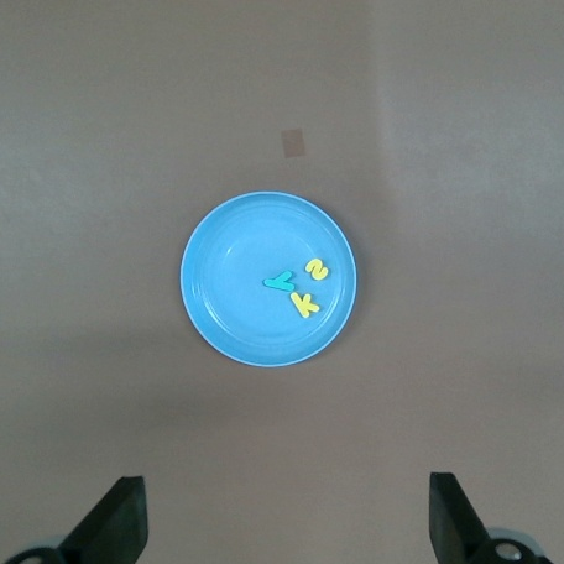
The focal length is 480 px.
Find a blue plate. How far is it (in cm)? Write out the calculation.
Pixel: (231, 303)
Edge pixels: (181, 279), (358, 279)
Span in pixels = 358 - 181 = 177 px
Real span ≈ 19.9 cm
Distance = focal length * real span / span in pixels = 480 * 19.9 / 177 = 54.0 cm
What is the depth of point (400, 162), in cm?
54.7
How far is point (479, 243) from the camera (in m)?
0.559
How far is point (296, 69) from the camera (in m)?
0.532
